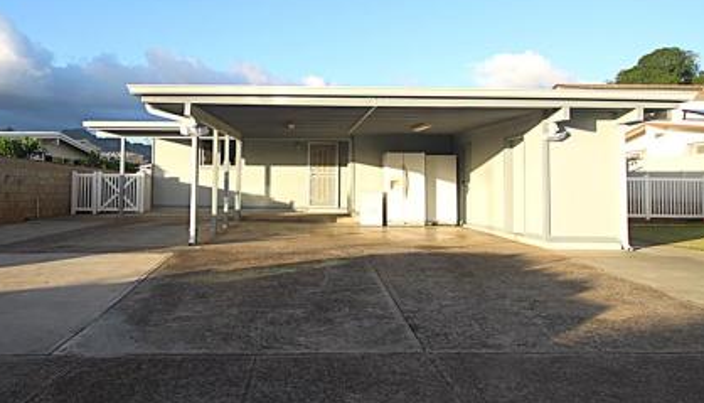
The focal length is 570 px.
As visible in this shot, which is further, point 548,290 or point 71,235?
point 71,235

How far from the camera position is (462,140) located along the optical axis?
15.8 m

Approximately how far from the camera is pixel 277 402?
12.0 feet

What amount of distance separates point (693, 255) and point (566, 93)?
3659 mm

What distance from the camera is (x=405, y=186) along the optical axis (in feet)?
49.9

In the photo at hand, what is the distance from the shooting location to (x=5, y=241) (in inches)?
431

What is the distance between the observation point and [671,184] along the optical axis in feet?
60.4

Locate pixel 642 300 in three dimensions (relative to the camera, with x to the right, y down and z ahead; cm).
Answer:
(321, 108, 661)

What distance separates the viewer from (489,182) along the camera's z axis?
13836 mm

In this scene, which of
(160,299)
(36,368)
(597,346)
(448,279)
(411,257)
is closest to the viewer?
(36,368)

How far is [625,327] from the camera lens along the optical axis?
550 cm

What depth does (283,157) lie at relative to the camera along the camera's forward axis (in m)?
19.1

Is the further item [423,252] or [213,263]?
[423,252]

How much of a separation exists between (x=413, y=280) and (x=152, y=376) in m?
4.18

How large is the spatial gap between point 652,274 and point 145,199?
53.0 ft

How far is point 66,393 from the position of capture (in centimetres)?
370

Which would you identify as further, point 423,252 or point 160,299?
point 423,252

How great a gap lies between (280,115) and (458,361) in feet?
27.0

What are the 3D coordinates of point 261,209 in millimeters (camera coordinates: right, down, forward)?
(-3106, 257, 19318)

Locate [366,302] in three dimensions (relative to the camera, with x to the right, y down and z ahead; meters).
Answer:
(0.14, 1.08, 6.32)

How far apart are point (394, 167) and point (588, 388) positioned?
11359 millimetres

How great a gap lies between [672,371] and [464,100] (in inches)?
253

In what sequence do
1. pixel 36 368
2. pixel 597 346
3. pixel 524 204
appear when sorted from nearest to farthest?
pixel 36 368 < pixel 597 346 < pixel 524 204
